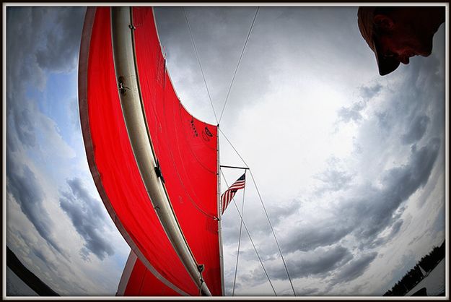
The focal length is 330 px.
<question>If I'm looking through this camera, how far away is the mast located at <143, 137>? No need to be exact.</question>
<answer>It's about 387 cm away.</answer>
